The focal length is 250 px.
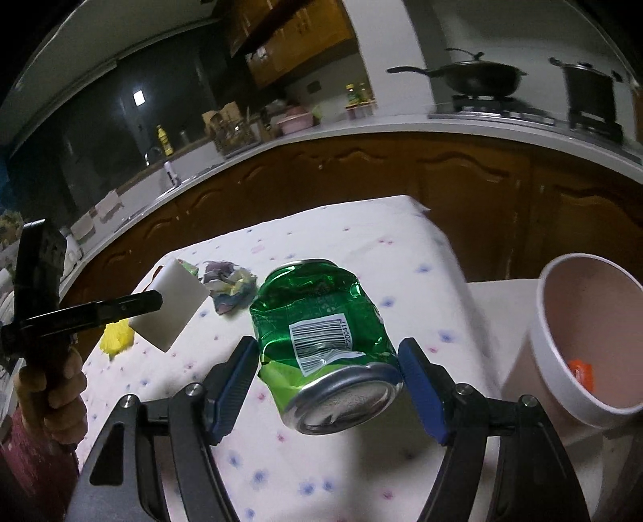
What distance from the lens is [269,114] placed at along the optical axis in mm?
1568

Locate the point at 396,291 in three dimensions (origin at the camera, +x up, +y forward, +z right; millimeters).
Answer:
(-17, 261, 76)

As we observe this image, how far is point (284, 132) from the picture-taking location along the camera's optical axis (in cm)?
171.1

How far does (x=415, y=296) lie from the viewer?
24.6 cm

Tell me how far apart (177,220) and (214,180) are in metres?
0.312

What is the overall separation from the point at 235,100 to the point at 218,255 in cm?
189.6

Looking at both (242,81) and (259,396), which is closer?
(259,396)

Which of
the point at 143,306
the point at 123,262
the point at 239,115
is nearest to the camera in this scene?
the point at 143,306

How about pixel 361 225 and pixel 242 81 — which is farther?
pixel 242 81

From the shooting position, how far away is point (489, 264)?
68.5cm

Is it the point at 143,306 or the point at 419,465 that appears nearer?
the point at 419,465

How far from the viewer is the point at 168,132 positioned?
139.8 centimetres

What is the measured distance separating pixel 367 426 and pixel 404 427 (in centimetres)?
2.8

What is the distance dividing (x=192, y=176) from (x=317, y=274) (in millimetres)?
1847

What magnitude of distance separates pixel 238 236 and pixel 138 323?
0.375 m

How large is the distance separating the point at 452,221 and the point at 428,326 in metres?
0.652

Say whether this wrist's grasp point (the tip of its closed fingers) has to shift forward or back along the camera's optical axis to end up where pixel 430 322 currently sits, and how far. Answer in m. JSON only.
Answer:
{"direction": "forward", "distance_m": 0.087}

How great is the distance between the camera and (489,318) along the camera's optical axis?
0.419 meters

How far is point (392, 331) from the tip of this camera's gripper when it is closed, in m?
0.113

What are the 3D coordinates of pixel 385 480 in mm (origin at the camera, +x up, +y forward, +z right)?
(-138, 121, 40)

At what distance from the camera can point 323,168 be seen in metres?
1.151

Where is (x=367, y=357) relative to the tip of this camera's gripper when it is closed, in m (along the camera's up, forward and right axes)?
(0.002, -0.032, 0.016)

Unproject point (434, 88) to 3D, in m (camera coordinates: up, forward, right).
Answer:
(0.766, 0.723, 0.444)

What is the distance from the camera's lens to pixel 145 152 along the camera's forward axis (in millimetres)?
1358

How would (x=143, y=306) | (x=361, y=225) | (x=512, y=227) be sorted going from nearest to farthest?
(x=143, y=306) → (x=361, y=225) → (x=512, y=227)

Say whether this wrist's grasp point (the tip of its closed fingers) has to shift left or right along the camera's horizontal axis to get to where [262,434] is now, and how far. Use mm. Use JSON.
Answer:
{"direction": "left", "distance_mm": 55}

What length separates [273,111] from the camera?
1.634 m
